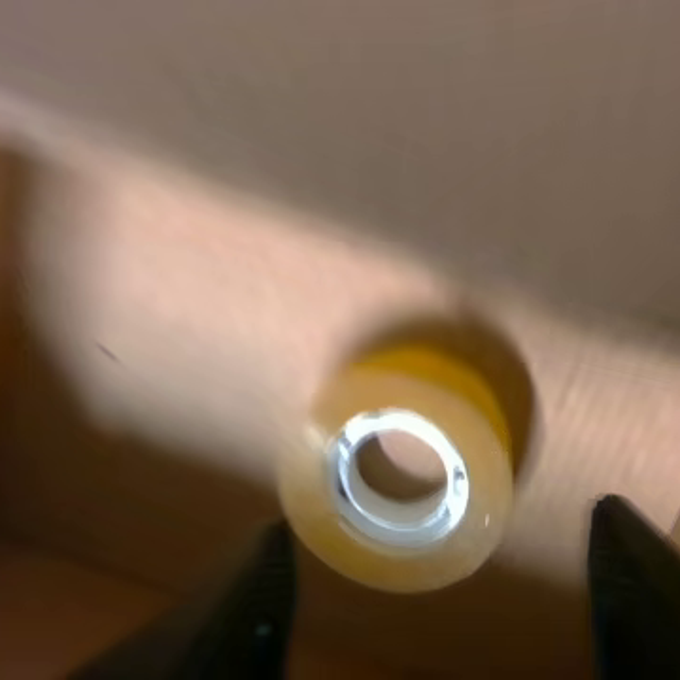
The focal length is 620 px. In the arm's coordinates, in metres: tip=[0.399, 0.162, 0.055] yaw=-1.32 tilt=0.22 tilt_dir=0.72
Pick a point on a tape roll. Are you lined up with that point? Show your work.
Tape roll: at (405, 546)
Going straight down, the gripper lands at: (444, 441)
Offset right in the image ≈ -0.009 m
Offset up in the image ≈ -0.028 m
Image right, in the arm's axes = (cos(yaw), sin(yaw)) = (cos(-1.32), sin(-1.32)) = (0.248, -0.969)
Image up, in the arm's axes = (-sin(yaw), cos(yaw)) = (0.969, 0.248)
Move = offset right × image right + offset up × image up = -0.009 × (0.248, -0.969) + (-0.028) × (0.969, 0.248) = (-0.029, 0.002) m
Target = tip + move = (0.399, 0.162) + (-0.029, 0.002) = (0.370, 0.164) m
Length of the move = √((-0.029)² + 0.002²) = 0.029 m
Lined up (within 0.02 m)? 0.029 ≥ 0.02, so no
